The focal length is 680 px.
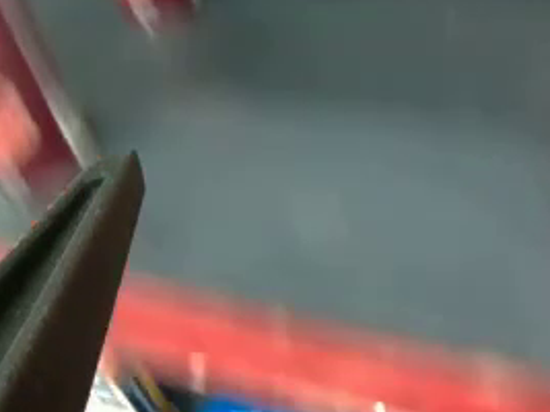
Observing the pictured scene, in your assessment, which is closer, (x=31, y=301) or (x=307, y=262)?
(x=31, y=301)

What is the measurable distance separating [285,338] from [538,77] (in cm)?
21.9

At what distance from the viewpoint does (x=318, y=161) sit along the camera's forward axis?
37.9 centimetres

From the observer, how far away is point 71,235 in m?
0.103

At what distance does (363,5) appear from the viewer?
47.5cm

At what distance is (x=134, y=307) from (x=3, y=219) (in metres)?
0.112

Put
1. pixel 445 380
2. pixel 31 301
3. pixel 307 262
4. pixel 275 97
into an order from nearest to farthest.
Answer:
pixel 31 301
pixel 445 380
pixel 307 262
pixel 275 97

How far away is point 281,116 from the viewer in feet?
1.359

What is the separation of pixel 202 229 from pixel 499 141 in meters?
0.167

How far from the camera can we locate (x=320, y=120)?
0.403m

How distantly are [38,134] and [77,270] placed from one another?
0.312 metres

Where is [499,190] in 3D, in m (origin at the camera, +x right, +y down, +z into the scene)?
(0.115, -0.008, 0.334)

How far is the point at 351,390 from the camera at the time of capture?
0.308 m

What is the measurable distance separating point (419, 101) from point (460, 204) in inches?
3.41

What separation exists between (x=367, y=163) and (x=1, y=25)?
0.650 feet

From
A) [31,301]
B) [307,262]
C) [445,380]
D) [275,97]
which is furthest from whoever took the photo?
[275,97]

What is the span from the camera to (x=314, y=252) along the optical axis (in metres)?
0.335

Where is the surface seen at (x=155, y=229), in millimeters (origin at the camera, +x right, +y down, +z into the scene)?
(-63, 13, 373)

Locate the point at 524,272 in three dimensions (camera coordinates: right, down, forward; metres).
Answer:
(0.114, 0.031, 0.296)

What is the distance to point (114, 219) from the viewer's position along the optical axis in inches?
4.37

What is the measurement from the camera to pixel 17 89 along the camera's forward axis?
1.211 feet

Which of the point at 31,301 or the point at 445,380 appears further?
the point at 445,380

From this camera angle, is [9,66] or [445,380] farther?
[9,66]
